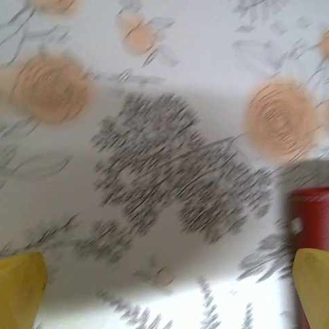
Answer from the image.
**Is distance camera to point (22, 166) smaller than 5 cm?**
no

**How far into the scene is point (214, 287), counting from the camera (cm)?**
11.9 cm

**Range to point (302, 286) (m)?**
0.089 m

